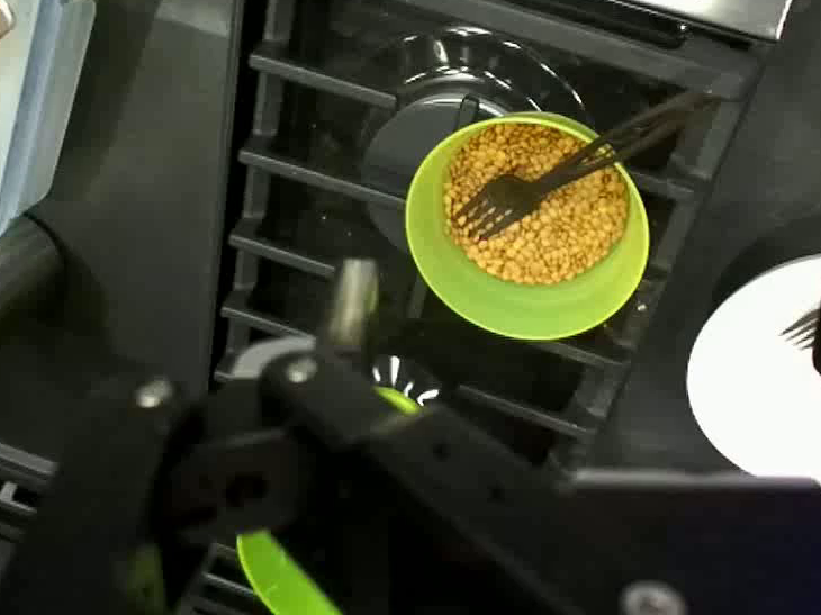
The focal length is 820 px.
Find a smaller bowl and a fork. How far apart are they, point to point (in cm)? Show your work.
Smaller bowl: pixel (523, 313), depth ≈ 43.6 cm
Fork: pixel (508, 197), depth ≈ 42.9 cm
Difference in the image plane ≈ 6.2 cm
Depth difference = 43.6 - 42.9 = 0.7 cm
Distance = √(difference in the image plane² + depth difference²) = √(6.2² + 0.7²) = 6.2 cm
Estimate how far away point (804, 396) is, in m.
0.55
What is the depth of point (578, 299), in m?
0.43
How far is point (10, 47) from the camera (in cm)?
40.8
